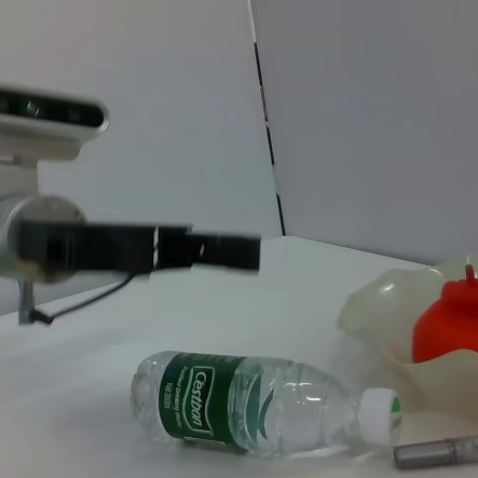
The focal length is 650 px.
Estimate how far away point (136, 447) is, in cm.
47.1
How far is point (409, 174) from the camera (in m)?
0.74
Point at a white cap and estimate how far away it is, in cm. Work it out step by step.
Pixel: (381, 407)
Edges: (379, 388), (379, 445)
Apparent span = 445 − 388 = 57 px
True span ≈ 3.2 cm
Depth = focal length × true span / apparent span = 650 × 3.2 / 57 = 36.5 cm
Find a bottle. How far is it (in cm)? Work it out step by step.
Pixel: (261, 405)
Edges: (132, 397), (400, 414)
Apparent span = √((400 − 132)² + (414 − 397)²) = 269 px
True span ≈ 17.7 cm
Depth = focal length × true span / apparent span = 650 × 17.7 / 269 = 42.8 cm
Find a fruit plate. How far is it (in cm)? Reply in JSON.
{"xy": [462, 383], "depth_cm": 40.0}
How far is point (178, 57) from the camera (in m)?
0.91
